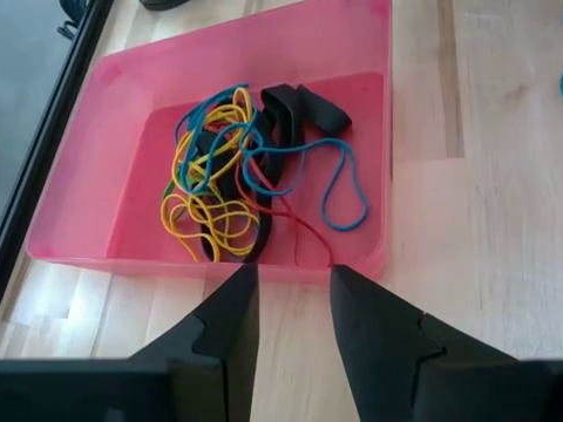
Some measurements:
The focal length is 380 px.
1. Which of these is closer to the viewer: the spot at pixel [378, 329] or the bin at pixel [123, 107]?
Looks like the spot at pixel [378, 329].
2. The spot at pixel [18, 133] is how far from the camera?
It's roughly 2093 mm from the lens.
3. Find the distance between the spot at pixel [540, 242] and the camera.
210 mm or so.
